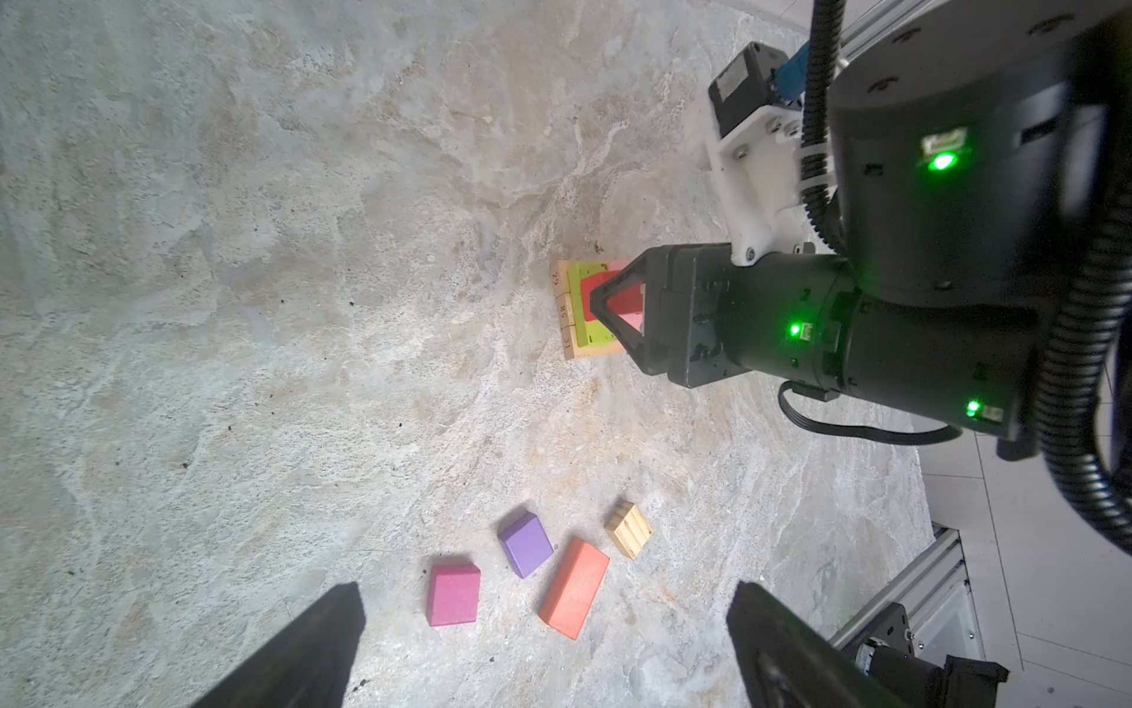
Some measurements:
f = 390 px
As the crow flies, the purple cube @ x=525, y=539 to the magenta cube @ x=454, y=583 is five centimetres.
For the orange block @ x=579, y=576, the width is three centimetres.
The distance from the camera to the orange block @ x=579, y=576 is thirty centimetres.
